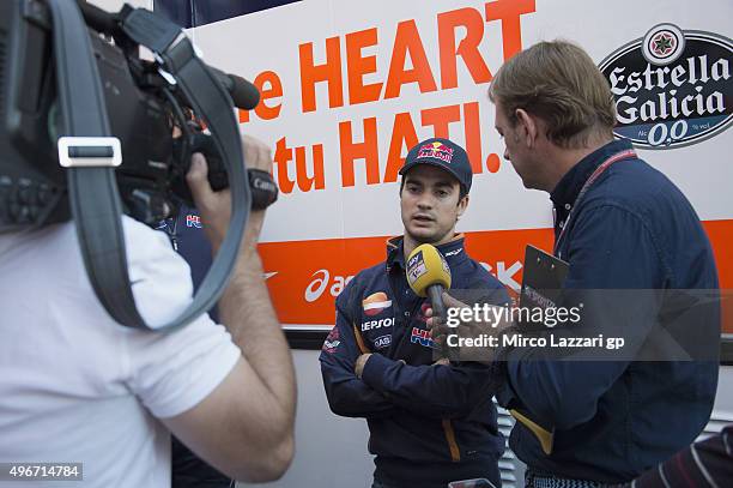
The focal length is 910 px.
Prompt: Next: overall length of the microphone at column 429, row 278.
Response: 0.26 metres

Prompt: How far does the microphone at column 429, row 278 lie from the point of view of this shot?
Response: 2.10 metres

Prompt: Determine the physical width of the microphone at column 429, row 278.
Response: 0.10 metres

